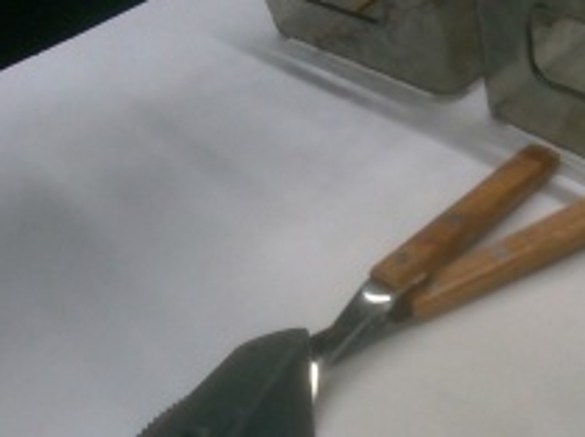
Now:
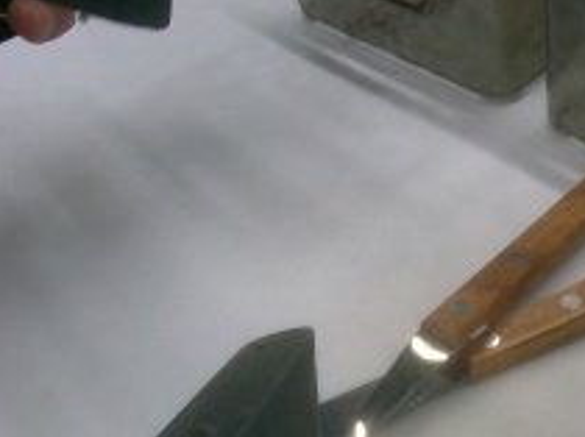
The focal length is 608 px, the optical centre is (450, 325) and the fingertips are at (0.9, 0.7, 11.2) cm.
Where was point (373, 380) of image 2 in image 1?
[330, 328]
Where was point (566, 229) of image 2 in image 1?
[496, 195]
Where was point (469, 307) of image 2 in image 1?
[410, 258]
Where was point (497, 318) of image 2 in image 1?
[435, 267]
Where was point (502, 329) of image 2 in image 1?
[441, 277]
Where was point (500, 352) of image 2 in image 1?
[437, 295]
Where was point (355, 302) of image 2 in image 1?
[317, 265]
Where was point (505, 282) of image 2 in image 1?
[442, 238]
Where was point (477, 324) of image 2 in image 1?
[417, 271]
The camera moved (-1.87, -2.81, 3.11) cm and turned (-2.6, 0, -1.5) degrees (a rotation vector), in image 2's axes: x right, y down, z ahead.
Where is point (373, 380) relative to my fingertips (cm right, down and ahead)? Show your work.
Match in image 1: (330, 328)
Lens distortion: small
Without the rotation = (330, 328) rotated by (2.6, 0, 1.5) degrees = (330, 297)
Disparity in y = 297 - 380 = -83 px
Pixels from centre = 297 - 325 = -28 px
Depth = (focal length × move down - pixels from centre × move ahead) / disparity = (608 × (-2.81) - (-28) × 3.11) / (-83) = (-1708.48 - (-87.08)) / (-83) = -1621.4 / (-83) = 19.5 cm
Right of the camera = (x - centre x) × depth / focal length = (373 - 450) × 19.5 / 608 = -2.5 cm
Down from the camera = (y - centre y) × depth / focal length = (380 - 325) × 19.5 / 608 = 1.8 cm
From the fingertips = (right, down, depth) - fingertips = (-2.5, 1.8, 19.5) - (0.9, 0.7, 11.2) = (-3.4, 1.1, 8.3) cm
Between the fingers? no
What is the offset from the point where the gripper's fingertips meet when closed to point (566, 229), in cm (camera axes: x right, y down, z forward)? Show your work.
Match in image 1: (496, 195)
Lens distortion: small
Without the rotation = (496, 195) rotated by (2.6, 0, 1.5) degrees = (500, 167)
Disparity in x = 500 - 566 = -66 px
Pixels from centre = 500 - 450 = 50 px
Depth = (focal length × move right - pixels from centre × move ahead) / disparity = (608 × (-1.87) - 50 × 3.11) / (-66) = (-1136.96 - 155.5) / (-66) = -1292.46 / (-66) = 19.6 cm
Right of the camera = (x - centre x) × depth / focal length = (566 - 450) × 19.6 / 608 = 3.7 cm
Down from the camera = (y - centre y) × depth / focal length = (229 - 325) × 19.6 / 608 = -3.1 cm
From the fingertips = (right, down, depth) - fingertips = (3.7, -3.1, 19.6) - (0.9, 0.7, 11.2) = (2.8, -3.8, 8.4) cm
Between the fingers? no
